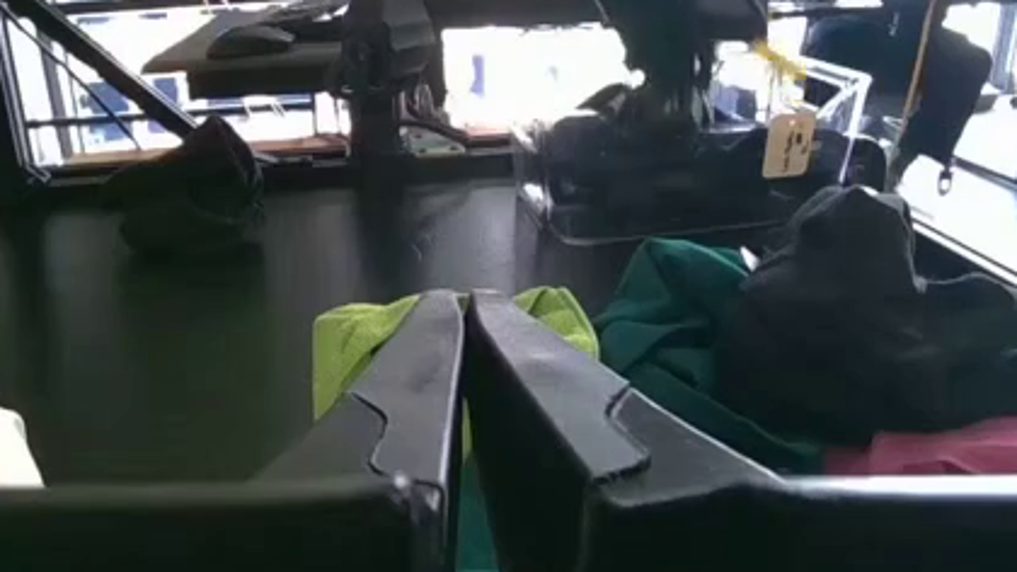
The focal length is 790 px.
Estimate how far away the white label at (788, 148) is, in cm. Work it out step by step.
True size ≈ 4.8 cm
Edge pixels: (785, 178), (793, 115)
Size in pixels = √((793 - 785)² + (178 - 115)²) = 64 px
Distance from the camera = focal length × true size / size in pixels = 790 × 4.8 / 64 = 59.2 cm
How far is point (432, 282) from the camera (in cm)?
54.1
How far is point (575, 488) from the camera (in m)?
0.062
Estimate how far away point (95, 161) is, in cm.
80.2
